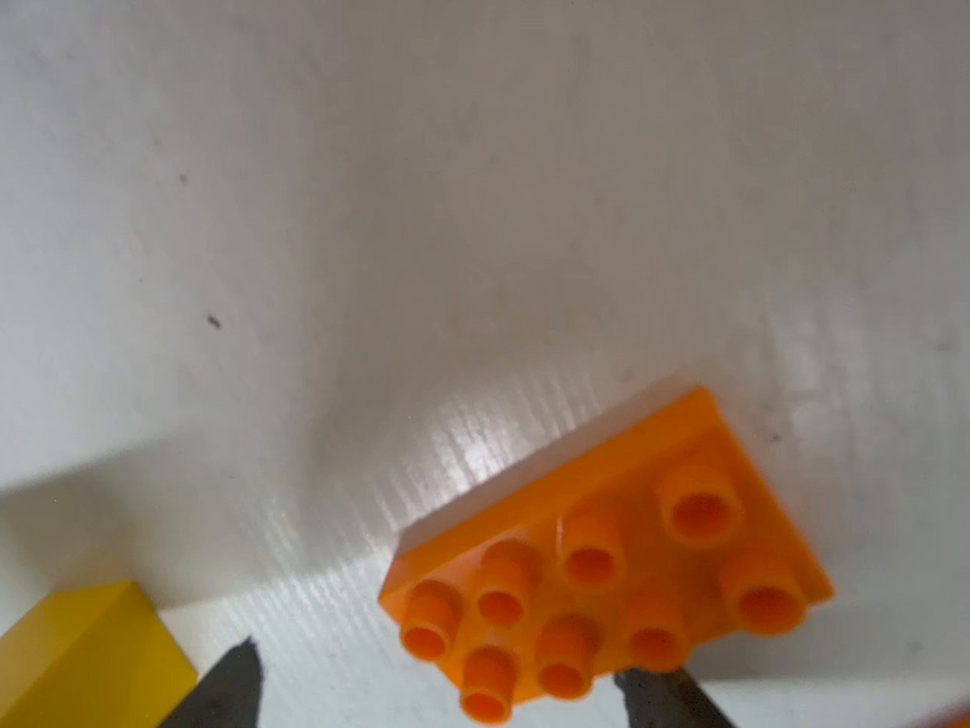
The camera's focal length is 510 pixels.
So that the arms' paths don't cross, which object should the left-hand arm in the image handle, the orange brick at (643,554) or the yellow brick at (84,675)?
the yellow brick
If the yellow brick at (84,675) tows the orange brick at (643,554) behind it, which way is the pair heading in the image, left or right?
left
